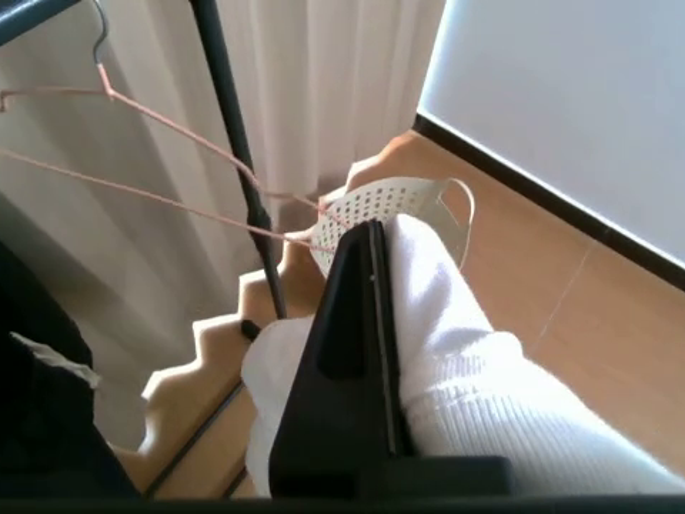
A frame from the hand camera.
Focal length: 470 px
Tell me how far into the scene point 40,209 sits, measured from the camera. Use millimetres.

630 mm

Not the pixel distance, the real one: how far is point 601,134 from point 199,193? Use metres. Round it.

1.10 m

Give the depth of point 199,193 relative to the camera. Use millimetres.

977 mm

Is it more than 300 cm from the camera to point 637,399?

No

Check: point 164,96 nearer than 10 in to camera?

No

